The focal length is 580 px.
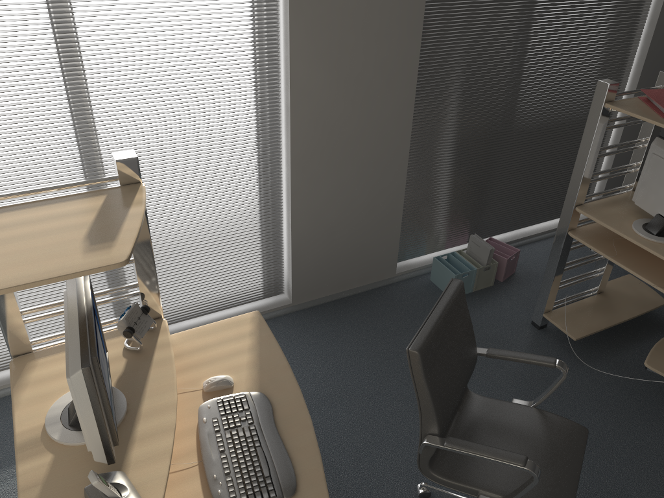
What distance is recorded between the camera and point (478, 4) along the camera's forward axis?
3347mm

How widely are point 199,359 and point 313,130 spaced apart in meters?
1.46

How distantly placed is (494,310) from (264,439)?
229 cm

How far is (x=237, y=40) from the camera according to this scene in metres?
2.92

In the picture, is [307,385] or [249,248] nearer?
[307,385]

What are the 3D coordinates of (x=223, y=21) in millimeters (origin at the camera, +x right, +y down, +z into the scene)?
(-514, -1076, 2721)

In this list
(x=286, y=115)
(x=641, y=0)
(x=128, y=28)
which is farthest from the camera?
(x=641, y=0)

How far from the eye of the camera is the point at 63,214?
175cm

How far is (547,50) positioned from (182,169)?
97.9 inches

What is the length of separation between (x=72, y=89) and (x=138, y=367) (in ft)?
4.39

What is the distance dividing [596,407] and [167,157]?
2.63 m

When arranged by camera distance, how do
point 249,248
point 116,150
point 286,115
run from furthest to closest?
point 249,248
point 286,115
point 116,150

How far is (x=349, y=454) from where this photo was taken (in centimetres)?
281

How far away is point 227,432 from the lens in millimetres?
1958

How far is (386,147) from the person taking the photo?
346cm

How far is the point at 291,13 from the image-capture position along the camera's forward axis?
279cm

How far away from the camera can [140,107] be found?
8.98ft

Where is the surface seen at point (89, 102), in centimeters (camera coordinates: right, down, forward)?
(-111, -67, 264)

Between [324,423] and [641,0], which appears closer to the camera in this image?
[324,423]

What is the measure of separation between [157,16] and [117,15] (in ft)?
0.65

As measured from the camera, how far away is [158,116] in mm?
2805

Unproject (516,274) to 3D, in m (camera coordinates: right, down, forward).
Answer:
(1.34, 0.19, 4.17)

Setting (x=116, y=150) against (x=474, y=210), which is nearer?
(x=116, y=150)
